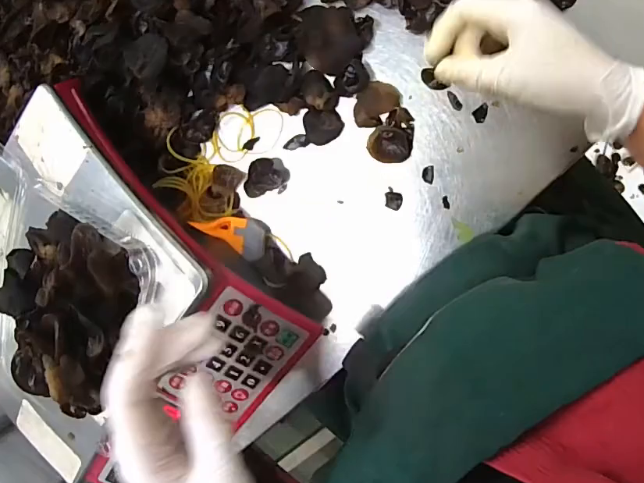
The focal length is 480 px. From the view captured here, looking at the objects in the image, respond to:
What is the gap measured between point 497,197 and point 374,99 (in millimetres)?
131

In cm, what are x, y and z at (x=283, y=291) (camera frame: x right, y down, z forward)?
(-3.4, 4.3, 41.7)

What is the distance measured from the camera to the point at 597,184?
0.448m

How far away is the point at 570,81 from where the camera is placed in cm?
24.2

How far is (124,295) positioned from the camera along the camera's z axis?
0.998 ft

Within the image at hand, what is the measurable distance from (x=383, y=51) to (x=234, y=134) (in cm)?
14.6

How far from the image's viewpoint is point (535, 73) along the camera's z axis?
0.825 ft

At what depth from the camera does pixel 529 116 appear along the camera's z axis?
36.2 centimetres

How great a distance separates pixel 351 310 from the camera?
0.420m

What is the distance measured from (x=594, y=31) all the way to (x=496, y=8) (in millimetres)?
154

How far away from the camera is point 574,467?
0.155 m

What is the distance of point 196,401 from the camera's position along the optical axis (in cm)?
21.1

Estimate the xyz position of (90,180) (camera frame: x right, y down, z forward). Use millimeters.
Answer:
(-176, -39, 327)

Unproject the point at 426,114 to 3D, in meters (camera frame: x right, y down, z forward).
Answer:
(0.084, -0.104, 0.377)

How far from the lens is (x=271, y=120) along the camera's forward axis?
404 mm
